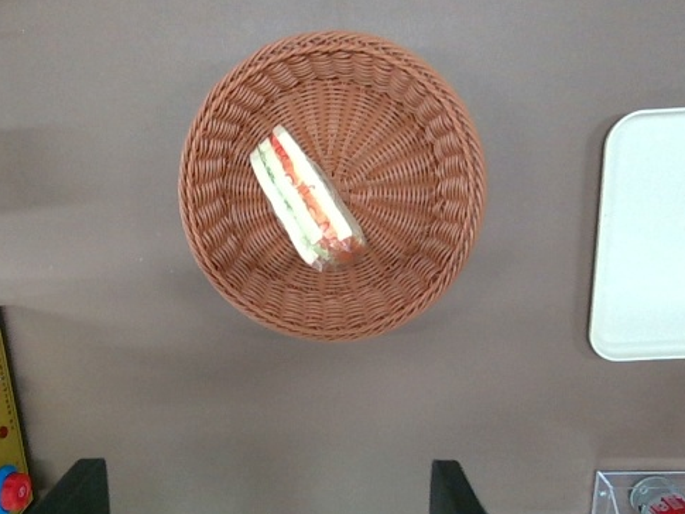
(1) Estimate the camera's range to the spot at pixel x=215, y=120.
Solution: Roughly 52.2 centimetres
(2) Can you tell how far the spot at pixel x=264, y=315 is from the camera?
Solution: Roughly 55.8 centimetres
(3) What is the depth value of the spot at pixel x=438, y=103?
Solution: Roughly 51.8 centimetres
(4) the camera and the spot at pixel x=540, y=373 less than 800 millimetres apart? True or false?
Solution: True
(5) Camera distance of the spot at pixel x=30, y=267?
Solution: Roughly 59.7 centimetres
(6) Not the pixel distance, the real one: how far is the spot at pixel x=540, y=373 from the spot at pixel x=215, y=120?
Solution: Roughly 44.6 centimetres
